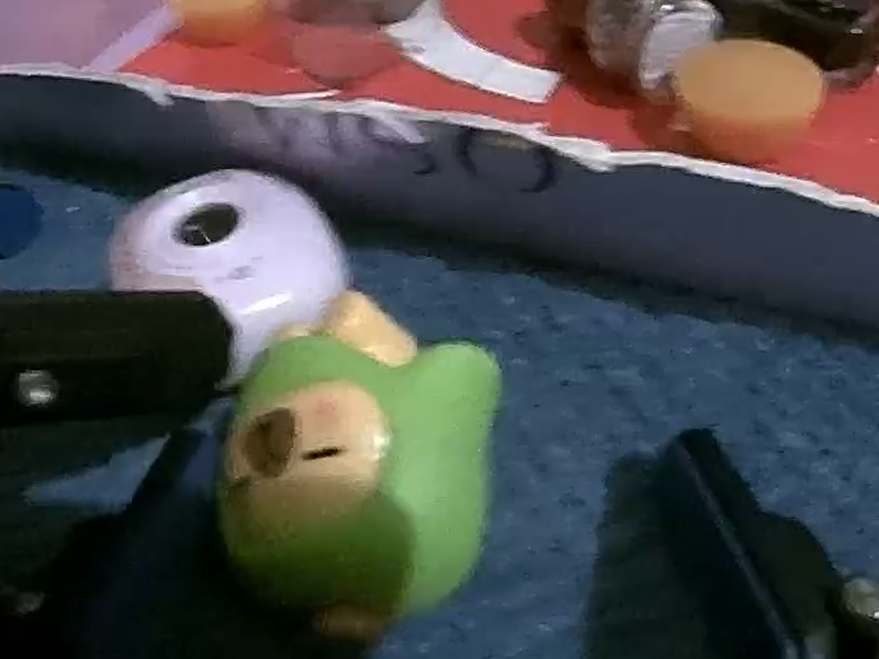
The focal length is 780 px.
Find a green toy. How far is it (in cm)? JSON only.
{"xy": [356, 447], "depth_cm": 9.7}
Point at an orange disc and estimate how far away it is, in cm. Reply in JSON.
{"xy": [744, 97], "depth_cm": 17.2}
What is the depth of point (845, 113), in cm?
19.1
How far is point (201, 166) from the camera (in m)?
0.179
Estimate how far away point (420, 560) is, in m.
0.094
